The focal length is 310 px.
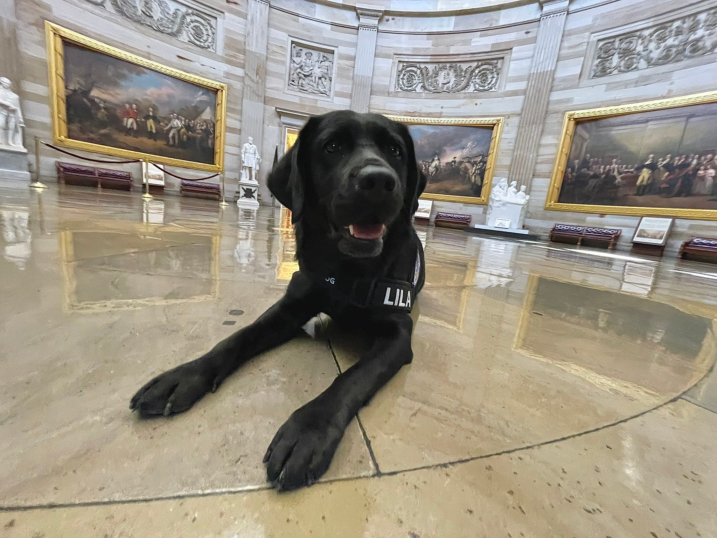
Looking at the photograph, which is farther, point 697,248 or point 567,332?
point 697,248

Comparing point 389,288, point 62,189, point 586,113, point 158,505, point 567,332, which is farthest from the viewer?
point 586,113

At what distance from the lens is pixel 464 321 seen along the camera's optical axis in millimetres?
1712

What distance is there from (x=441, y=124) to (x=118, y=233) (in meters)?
13.5

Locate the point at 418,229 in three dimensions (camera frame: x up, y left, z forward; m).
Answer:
(1.47, -2.22, 11.53)

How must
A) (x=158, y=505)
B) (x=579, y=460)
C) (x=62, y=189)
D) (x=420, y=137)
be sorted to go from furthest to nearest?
(x=420, y=137) → (x=62, y=189) → (x=579, y=460) → (x=158, y=505)

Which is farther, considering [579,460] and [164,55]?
[164,55]

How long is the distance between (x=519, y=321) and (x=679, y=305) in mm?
1908

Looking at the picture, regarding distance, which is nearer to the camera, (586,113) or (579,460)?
(579,460)

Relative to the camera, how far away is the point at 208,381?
88cm

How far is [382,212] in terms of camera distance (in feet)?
3.92

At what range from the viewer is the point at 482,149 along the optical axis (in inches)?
519

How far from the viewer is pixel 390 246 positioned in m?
1.45

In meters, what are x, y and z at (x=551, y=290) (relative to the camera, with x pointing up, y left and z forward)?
(-0.18, -1.66, 2.67)

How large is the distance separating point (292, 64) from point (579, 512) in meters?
16.4

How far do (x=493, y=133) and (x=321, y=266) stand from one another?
14032 mm

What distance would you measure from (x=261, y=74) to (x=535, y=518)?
15.7m

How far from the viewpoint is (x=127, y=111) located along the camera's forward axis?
10914 mm

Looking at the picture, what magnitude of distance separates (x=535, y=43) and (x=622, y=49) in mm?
2876

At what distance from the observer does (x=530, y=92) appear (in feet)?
39.7

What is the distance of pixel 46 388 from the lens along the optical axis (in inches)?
31.2

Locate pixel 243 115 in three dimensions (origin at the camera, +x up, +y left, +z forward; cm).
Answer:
(637, 479, 1294)

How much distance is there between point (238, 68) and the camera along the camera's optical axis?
41.6ft
